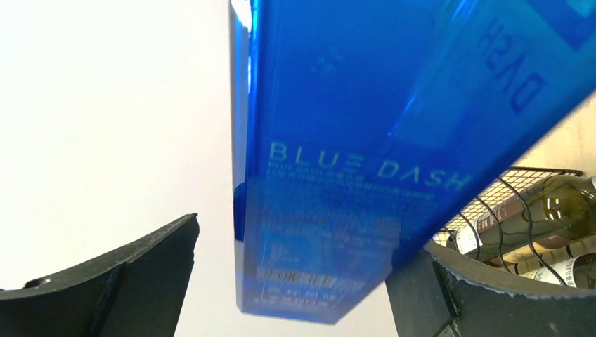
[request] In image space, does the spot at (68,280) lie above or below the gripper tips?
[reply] The spot at (68,280) appears below the gripper tips in the photo.
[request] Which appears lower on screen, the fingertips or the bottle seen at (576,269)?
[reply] In the 2D image, the bottle seen at (576,269) appears lower than the fingertips.
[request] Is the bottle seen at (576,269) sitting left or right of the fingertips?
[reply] Right for the bottle seen at (576,269).
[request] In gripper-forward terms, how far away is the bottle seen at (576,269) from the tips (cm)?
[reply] About 4.2 centimeters, forward only.
